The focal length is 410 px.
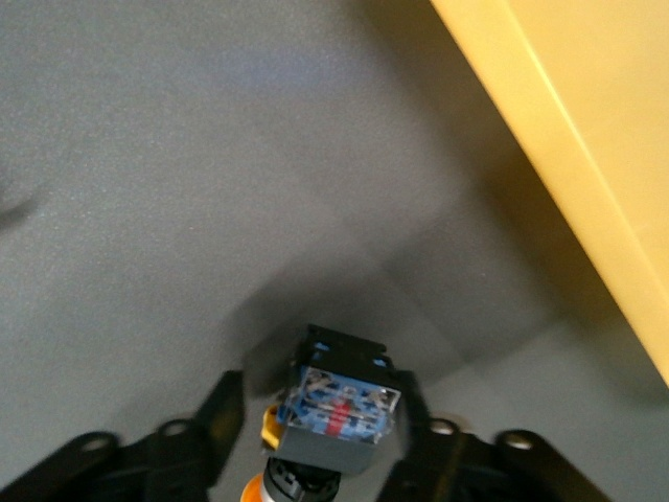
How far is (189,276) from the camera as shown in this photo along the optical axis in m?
0.145

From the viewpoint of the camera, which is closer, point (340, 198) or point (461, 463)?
point (461, 463)

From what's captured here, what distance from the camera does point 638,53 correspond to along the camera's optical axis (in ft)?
0.433

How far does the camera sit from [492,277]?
6.15 inches

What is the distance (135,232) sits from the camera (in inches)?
5.44

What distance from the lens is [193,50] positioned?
0.400 ft

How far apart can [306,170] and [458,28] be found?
6.2cm

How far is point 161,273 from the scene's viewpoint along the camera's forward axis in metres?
0.144

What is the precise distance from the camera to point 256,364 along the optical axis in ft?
0.524

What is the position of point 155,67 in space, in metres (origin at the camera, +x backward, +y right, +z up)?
(-0.122, -0.056, 0.057)

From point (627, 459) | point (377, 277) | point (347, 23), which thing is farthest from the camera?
point (627, 459)

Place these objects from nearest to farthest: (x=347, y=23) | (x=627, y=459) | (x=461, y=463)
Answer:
(x=461, y=463) < (x=347, y=23) < (x=627, y=459)

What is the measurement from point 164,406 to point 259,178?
0.329 feet

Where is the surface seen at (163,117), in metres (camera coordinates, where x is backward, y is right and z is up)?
(-0.127, -0.055, 0.043)

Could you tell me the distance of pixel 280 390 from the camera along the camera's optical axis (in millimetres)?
165

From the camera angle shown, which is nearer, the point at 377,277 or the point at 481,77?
the point at 481,77

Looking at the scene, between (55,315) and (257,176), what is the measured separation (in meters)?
0.090

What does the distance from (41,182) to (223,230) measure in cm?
5.9

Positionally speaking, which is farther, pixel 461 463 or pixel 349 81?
pixel 349 81

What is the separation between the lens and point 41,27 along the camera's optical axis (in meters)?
0.116

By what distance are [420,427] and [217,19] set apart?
134 mm

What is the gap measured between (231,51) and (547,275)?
0.139 m

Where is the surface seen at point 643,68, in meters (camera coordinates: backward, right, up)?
(-0.134, 0.102, 0.061)
